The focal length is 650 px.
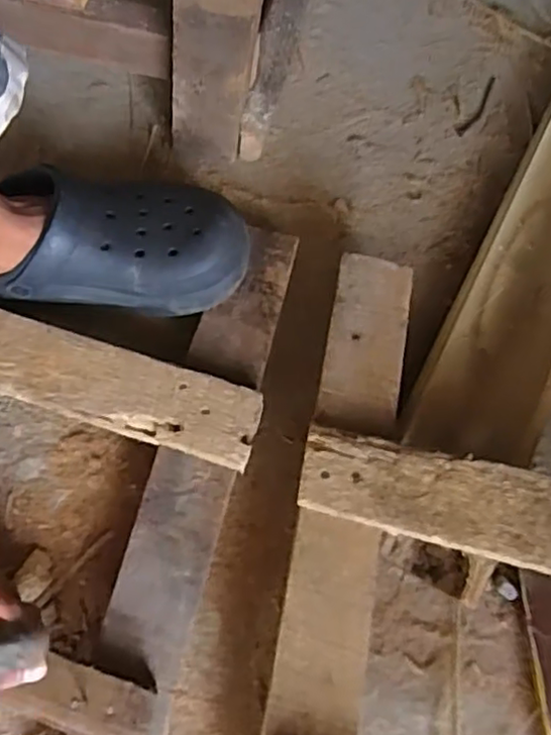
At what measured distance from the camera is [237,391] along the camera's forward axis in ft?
1.654

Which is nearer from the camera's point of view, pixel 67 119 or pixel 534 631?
pixel 534 631

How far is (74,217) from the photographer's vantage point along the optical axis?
465 mm

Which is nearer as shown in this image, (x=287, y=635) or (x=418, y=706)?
(x=287, y=635)

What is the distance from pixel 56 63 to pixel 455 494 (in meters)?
0.542

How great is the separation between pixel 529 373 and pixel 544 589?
16.0 cm

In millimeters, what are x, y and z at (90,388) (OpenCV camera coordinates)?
(-141, 13, 488)

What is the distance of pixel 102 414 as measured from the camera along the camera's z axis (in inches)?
19.09

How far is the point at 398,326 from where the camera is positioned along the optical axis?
523mm

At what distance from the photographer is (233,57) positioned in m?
0.473

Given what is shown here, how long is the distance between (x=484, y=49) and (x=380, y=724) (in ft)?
2.104

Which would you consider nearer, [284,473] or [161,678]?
[161,678]

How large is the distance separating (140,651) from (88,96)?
0.496 metres

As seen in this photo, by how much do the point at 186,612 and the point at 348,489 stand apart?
139 mm

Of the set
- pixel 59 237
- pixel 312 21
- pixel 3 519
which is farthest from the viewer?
pixel 312 21

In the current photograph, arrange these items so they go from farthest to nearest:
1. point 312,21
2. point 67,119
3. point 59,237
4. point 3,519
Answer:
point 312,21 → point 67,119 → point 3,519 → point 59,237

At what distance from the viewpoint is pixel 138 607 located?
1.568ft

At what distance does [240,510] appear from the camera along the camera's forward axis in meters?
0.545

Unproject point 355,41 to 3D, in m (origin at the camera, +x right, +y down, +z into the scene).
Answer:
(0.092, -0.366, 0.685)

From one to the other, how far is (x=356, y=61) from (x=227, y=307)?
0.345 meters

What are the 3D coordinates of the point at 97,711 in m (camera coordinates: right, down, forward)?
(-0.114, 0.206, 0.444)

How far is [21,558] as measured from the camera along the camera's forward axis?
1.664ft

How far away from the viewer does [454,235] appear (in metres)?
0.628
